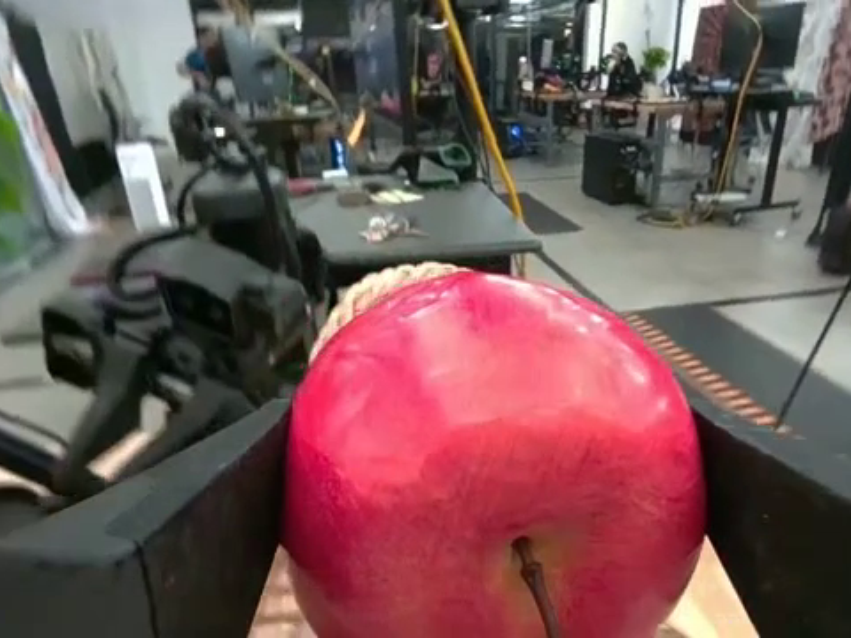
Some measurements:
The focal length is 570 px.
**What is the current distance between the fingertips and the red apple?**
1.2 inches

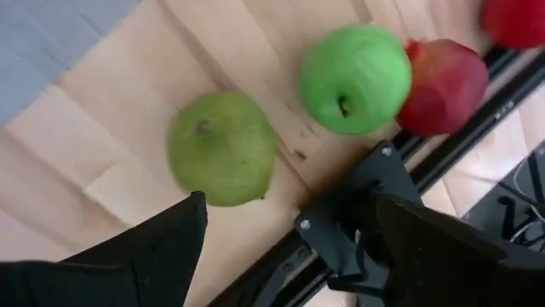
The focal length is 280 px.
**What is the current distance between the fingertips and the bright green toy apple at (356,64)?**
4.6 inches

